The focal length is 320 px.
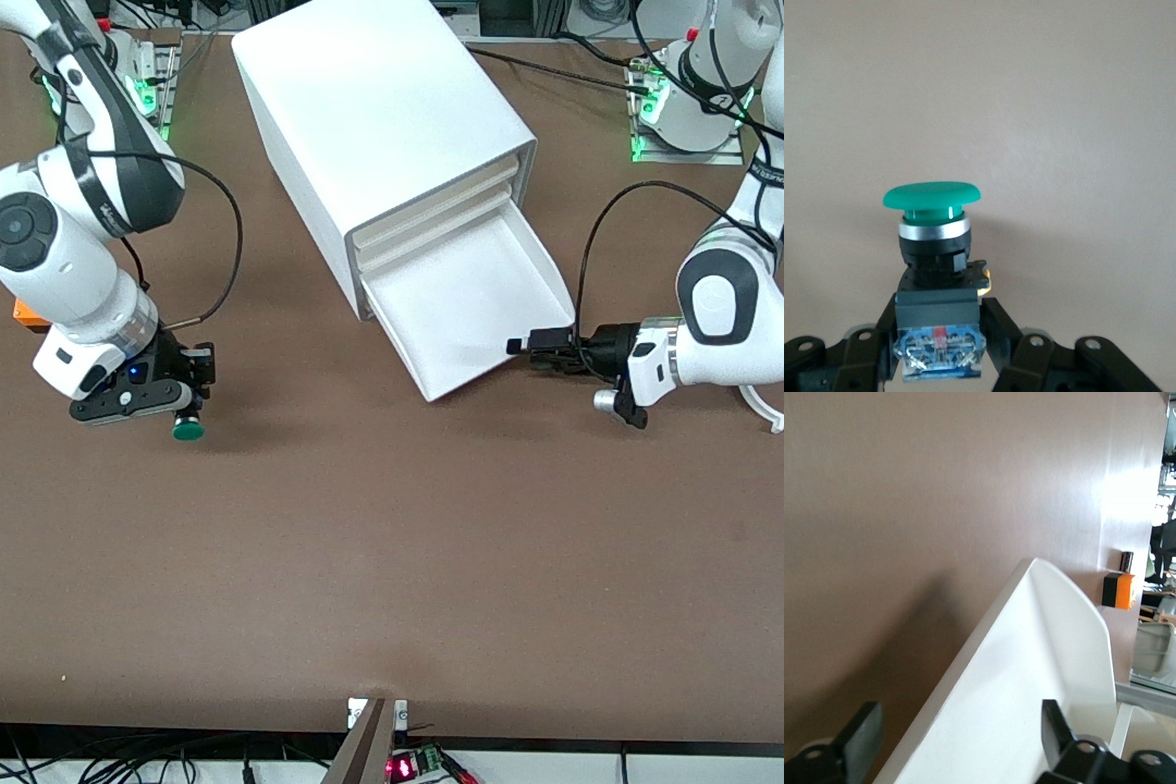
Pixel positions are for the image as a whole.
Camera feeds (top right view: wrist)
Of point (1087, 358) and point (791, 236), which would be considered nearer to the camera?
point (1087, 358)

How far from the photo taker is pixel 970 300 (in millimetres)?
120

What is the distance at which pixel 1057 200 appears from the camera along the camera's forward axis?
1.096ft

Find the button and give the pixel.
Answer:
[933,196]

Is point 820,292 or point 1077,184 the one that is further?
point 820,292

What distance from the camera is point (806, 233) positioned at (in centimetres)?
35.5

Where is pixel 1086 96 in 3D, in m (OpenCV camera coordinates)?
(0.110, -0.103, 0.329)

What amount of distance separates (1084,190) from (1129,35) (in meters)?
0.163

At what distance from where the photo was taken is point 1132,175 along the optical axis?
1.076 feet

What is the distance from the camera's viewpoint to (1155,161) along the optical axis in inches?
12.83

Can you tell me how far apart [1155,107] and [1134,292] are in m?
0.191

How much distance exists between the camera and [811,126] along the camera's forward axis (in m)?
0.352

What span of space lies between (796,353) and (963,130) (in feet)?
0.890

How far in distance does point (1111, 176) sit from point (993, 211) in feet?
0.417

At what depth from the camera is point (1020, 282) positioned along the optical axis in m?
0.339

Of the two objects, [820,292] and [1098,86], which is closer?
[1098,86]

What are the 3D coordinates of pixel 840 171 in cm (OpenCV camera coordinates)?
(-15.7, -2.7, 35.1)

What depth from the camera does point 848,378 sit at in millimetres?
86
